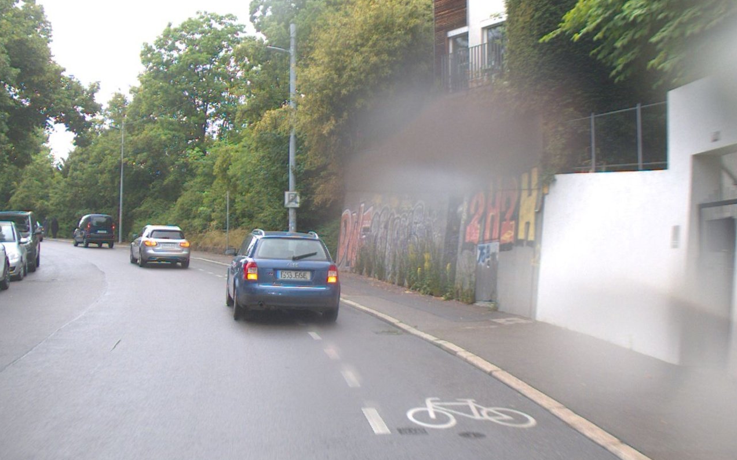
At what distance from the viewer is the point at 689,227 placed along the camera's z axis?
418 inches

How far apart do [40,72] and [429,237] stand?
61.7ft

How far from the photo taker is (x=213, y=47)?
5782 cm

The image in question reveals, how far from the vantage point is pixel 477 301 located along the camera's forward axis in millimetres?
18311

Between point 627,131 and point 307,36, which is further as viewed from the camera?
point 307,36

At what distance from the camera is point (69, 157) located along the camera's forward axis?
76.9 m

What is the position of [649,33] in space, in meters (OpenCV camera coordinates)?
(3.68, -2.46, 12.30)

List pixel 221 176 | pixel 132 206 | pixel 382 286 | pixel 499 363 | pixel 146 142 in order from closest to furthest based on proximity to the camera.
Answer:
pixel 499 363
pixel 382 286
pixel 221 176
pixel 146 142
pixel 132 206

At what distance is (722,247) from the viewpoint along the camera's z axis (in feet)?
33.0

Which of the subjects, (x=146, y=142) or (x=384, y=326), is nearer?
(x=384, y=326)

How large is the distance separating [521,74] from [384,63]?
45.8ft

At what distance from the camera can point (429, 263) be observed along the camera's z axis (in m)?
21.0

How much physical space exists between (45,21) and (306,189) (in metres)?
12.3

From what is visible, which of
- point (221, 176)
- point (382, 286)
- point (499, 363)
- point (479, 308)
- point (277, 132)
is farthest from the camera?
point (221, 176)

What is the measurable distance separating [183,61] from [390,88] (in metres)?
30.4

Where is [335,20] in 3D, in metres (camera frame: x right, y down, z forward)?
(-1.12, -6.68, 31.17)

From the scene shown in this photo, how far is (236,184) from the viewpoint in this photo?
4875 cm

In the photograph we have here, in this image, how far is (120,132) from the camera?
229 feet

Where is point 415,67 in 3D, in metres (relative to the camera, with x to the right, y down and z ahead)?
(1.50, -5.00, 30.11)

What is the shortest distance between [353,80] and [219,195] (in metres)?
22.5

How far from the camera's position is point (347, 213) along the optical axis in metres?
30.6

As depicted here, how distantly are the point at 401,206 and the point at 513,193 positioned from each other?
8263 millimetres

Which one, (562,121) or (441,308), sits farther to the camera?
(441,308)
